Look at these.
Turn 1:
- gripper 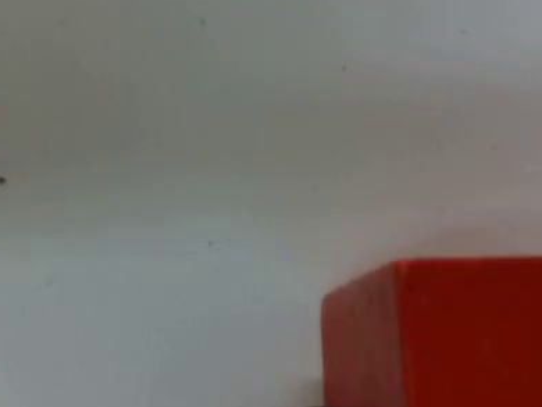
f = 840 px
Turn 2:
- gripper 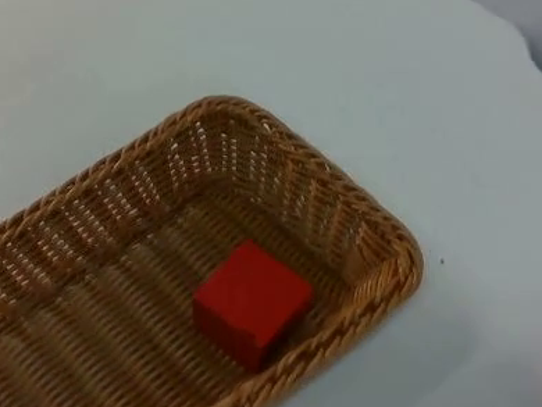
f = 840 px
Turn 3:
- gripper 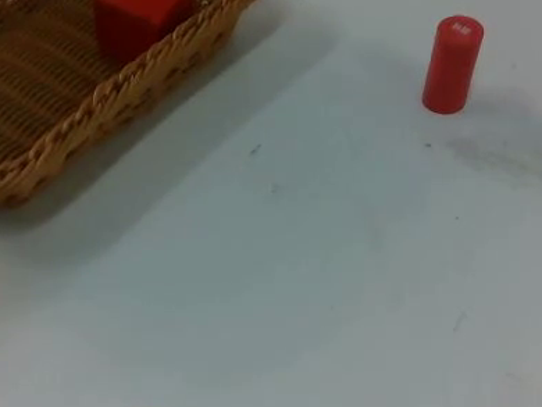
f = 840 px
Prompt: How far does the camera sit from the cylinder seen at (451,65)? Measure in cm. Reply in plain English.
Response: Looks like 56.1 cm.

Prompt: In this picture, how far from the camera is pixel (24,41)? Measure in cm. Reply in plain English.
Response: Pixel (24,41) sits about 61.4 cm away.

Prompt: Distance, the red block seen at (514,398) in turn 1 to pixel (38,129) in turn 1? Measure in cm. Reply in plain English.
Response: Roughly 8.4 cm.

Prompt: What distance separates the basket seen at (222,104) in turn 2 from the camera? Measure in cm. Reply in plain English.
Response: The depth is 56.2 cm.

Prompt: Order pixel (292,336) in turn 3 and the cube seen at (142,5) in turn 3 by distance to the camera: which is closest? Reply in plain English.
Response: That's pixel (292,336) in turn 3.

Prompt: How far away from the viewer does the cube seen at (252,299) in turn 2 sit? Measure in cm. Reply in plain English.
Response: 47.2 cm or so.

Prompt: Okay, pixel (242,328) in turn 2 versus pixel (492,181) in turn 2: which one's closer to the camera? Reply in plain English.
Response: I'd say pixel (242,328) in turn 2.

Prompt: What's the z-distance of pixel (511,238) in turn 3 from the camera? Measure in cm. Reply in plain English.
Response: It's 51.7 cm away.

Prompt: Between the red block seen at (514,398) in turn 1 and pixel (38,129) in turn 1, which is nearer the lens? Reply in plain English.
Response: Closer: the red block seen at (514,398) in turn 1

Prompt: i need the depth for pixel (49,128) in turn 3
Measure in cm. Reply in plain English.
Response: About 54.9 cm.

